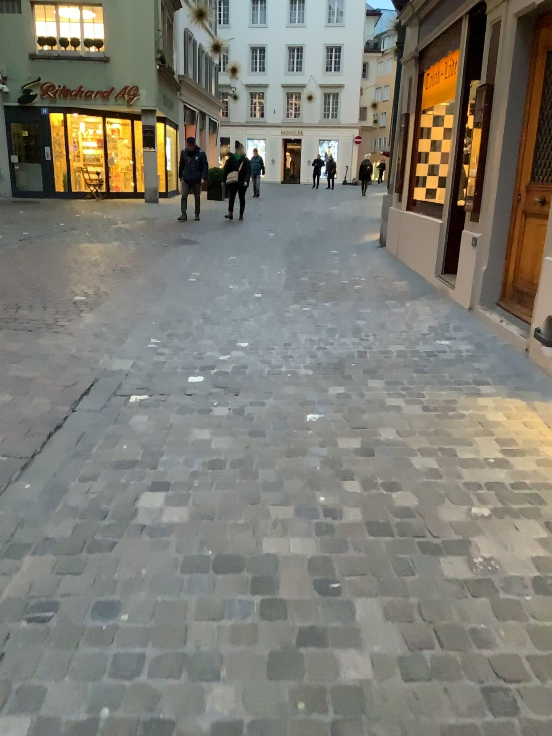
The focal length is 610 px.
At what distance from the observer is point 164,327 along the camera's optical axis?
15.5 feet

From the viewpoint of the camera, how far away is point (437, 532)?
217cm

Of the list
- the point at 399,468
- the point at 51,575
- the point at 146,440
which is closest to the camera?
the point at 51,575

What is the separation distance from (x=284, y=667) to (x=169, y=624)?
361 mm

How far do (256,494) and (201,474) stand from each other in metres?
0.29

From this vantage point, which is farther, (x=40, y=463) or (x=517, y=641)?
(x=40, y=463)

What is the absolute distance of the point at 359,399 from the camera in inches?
133

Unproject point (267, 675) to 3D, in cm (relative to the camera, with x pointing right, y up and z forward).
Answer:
(-2, -81, 157)

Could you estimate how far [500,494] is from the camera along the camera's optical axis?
2.40 metres

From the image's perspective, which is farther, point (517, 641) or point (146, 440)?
point (146, 440)

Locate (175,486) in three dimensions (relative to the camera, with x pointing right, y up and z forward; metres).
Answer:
(-0.41, -0.52, 2.51)

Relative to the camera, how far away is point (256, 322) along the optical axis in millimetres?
4875

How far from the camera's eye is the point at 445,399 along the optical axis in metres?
3.35

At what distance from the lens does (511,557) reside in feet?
6.64

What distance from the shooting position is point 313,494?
243 centimetres

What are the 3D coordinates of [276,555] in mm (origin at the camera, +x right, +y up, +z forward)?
(4, -657, 2059)

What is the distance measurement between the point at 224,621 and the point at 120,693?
34 centimetres

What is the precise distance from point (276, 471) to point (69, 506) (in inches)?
33.3

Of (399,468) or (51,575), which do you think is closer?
(51,575)

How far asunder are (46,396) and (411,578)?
229 cm

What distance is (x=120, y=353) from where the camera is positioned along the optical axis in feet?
13.6

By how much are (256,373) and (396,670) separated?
235 centimetres

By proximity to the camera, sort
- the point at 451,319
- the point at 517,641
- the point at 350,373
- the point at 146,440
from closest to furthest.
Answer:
the point at 517,641, the point at 146,440, the point at 350,373, the point at 451,319
